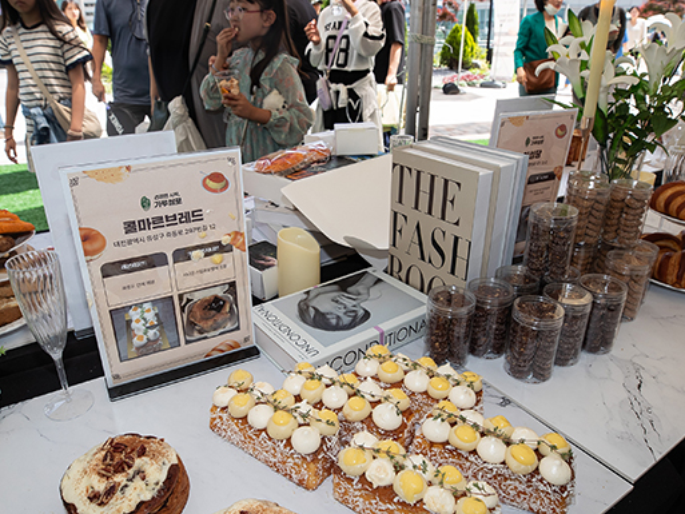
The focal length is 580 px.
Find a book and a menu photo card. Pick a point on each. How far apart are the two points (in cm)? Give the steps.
Book: pixel (339, 321), depth: about 87.1 cm
Menu photo card: pixel (164, 265), depth: about 75.5 cm
Gap in the image plane: about 23.6 cm
Depth gap = 87.1 - 75.5 = 11.6 cm
Total distance = sqrt(gap in the image plane^2 + depth gap^2) = sqrt(23.6^2 + 11.6^2) = 26.3 cm
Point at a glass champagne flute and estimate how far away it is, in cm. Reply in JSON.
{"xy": [47, 322], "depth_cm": 68.9}
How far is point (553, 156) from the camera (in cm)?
111.2
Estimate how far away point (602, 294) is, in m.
0.876
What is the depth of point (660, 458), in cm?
73.0
